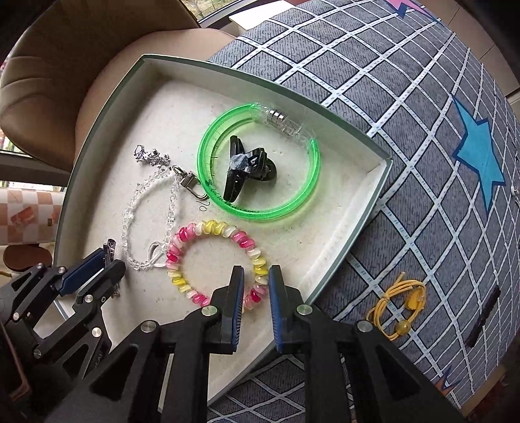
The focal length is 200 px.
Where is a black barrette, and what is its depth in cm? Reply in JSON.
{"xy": [253, 165], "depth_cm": 10.9}
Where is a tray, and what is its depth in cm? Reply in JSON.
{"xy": [165, 103], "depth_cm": 13.8}
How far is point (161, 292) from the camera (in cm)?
14.1
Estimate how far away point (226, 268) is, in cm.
13.3
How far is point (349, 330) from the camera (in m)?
0.066
